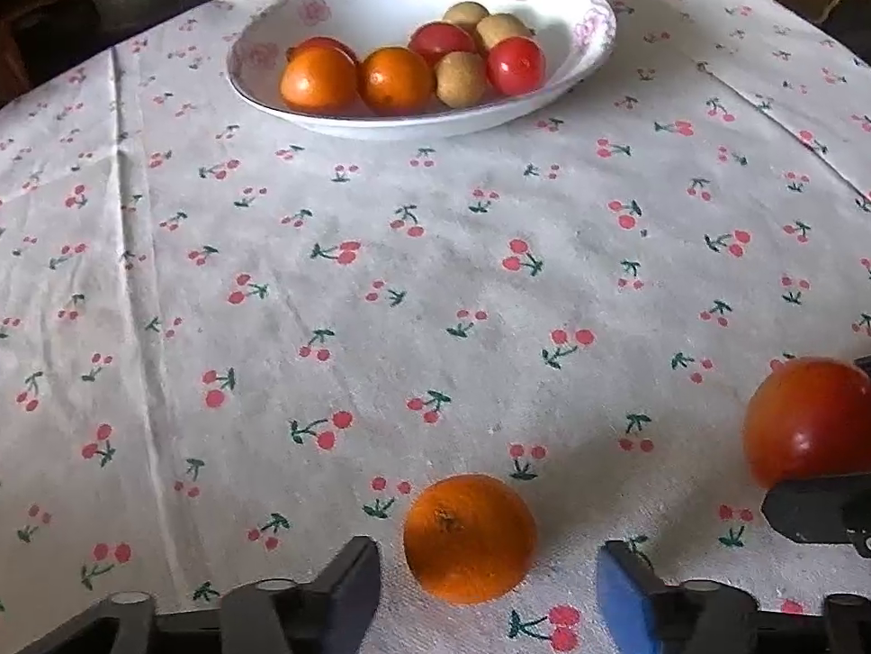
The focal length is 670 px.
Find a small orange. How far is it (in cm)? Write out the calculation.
Pixel: (469, 536)
Edges: (401, 539), (537, 539)
Size in pixels = 537 - 401 = 136 px
True size ≈ 3.2 cm
Depth = focal length · true size / size in pixels = 670 · 3.2 / 136 = 15.8 cm
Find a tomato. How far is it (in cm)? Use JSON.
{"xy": [815, 422], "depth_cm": 15.9}
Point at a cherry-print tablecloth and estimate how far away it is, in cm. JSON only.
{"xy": [403, 260], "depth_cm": 23.8}
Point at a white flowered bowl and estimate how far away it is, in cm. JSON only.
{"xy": [567, 2], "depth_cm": 30.5}
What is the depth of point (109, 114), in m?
0.315
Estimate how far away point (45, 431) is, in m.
0.199
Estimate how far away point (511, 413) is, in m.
0.203
